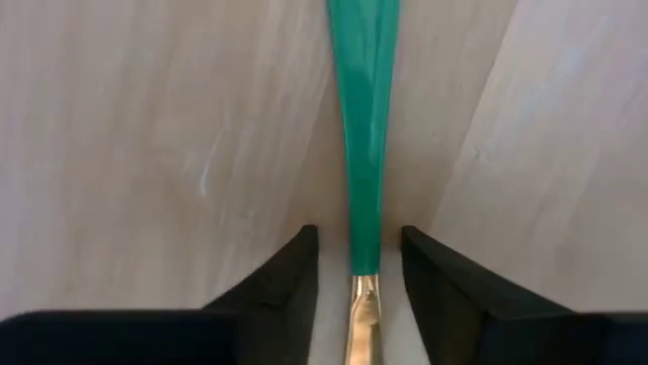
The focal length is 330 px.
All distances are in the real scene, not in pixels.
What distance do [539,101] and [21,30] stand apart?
133 millimetres

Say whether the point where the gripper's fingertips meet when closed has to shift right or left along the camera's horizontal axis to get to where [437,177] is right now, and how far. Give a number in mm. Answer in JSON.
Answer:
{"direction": "right", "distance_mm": 22}

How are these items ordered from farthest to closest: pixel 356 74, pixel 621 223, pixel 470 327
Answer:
pixel 621 223 > pixel 356 74 > pixel 470 327

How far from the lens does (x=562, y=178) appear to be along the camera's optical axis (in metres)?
0.097

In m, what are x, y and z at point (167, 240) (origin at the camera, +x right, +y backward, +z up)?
(-0.045, -0.092, -0.016)

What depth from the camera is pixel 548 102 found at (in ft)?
0.298

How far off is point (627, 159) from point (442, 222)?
0.058 meters

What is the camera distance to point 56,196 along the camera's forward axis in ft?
0.285

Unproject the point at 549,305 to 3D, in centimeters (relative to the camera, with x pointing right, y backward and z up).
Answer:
(4.2, -6.1, -2.3)

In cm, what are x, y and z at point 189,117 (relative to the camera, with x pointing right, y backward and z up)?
(-3.5, -8.4, 1.7)

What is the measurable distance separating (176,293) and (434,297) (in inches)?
2.87

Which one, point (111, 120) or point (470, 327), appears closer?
point (470, 327)

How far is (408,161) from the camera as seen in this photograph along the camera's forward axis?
3.58 inches

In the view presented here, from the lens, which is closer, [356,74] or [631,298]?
[356,74]

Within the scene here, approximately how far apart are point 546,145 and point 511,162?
11mm

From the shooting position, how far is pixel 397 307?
0.335ft

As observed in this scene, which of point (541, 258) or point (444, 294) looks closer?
point (444, 294)

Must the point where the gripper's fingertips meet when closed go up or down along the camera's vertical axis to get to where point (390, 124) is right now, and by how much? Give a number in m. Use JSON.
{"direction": "up", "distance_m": 0.035}

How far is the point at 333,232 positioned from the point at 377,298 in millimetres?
24

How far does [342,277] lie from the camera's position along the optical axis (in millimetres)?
98

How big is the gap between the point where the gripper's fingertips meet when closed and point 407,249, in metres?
0.022

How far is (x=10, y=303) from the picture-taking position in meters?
0.093

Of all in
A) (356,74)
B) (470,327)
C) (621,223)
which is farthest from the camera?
(621,223)

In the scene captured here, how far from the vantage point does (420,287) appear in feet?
0.271

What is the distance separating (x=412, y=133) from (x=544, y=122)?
0.039 m

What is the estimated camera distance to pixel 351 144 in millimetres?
86

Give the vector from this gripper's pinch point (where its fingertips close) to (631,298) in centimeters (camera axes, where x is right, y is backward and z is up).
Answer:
(9.3, 0.0, -2.0)
